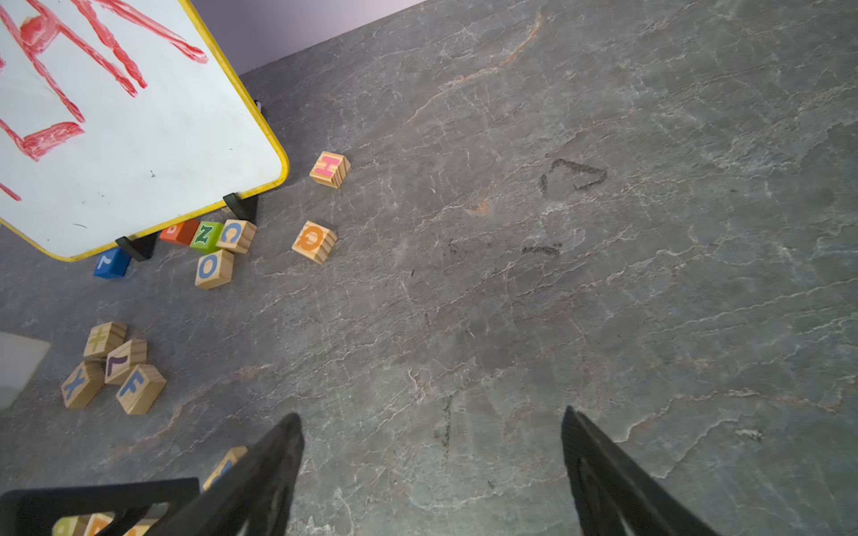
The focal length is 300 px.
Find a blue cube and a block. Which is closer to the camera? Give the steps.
Blue cube: at (111, 266), depth ≈ 34.5 cm
Block: at (144, 384), depth ≈ 27.0 cm
Depths: 27.0 < 34.5
Closer to the camera: block
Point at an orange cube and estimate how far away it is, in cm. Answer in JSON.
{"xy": [180, 233], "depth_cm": 33.3}
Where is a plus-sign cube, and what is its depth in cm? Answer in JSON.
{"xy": [105, 339], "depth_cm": 30.4}
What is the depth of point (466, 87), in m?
0.31
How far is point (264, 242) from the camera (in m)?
0.31
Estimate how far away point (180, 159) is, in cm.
28.9
